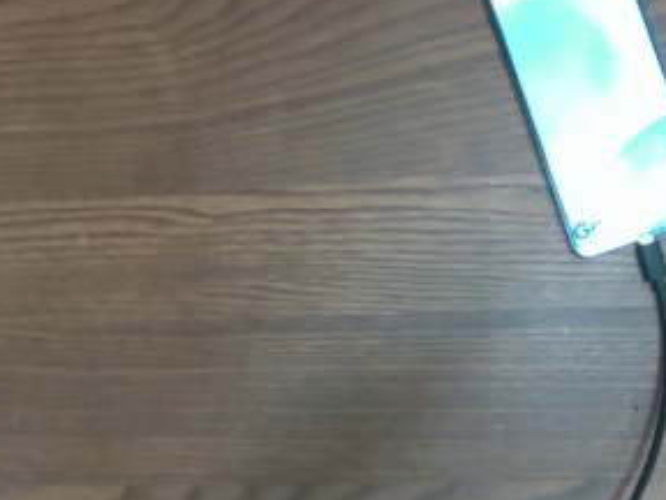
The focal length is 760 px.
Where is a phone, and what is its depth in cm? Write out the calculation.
Location: (609, 128)
Edge pixels: (530, 122), (665, 74)
Size in the image = √((665 - 530)² + (122 - 74)²) = 143 px
True size ≈ 7.4 cm
Depth = focal length · true size / size in the image = 760 · 7.4 / 143 = 39.3 cm
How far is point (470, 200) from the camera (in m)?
0.406
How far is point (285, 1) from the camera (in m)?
0.417
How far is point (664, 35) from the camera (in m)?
0.400
